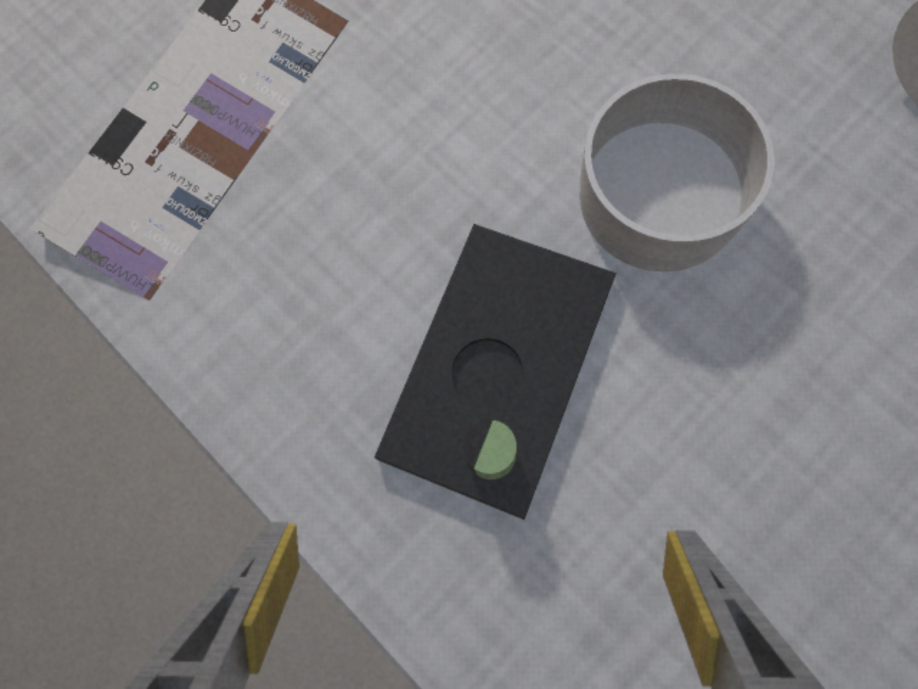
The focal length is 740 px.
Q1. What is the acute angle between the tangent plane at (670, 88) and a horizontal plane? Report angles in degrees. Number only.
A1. 90

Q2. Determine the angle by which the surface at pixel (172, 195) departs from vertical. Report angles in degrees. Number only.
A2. 80

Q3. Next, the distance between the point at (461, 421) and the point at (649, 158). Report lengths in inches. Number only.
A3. 5

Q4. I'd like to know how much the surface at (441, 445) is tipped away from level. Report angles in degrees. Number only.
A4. 0

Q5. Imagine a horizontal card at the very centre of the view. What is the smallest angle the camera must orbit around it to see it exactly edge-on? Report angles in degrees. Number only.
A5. 74

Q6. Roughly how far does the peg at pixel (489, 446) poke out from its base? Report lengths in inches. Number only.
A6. 1

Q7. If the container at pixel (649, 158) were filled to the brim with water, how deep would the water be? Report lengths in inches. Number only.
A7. 1

